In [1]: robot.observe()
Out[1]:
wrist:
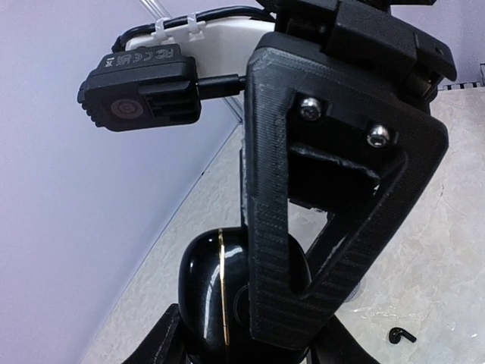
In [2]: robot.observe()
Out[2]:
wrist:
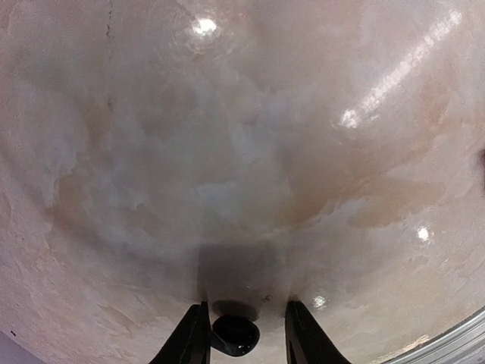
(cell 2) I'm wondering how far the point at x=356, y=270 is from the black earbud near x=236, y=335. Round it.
5 cm

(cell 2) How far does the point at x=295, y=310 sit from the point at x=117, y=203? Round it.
7 cm

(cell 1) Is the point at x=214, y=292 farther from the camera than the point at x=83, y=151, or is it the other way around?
the point at x=83, y=151

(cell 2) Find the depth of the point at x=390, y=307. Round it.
9 cm

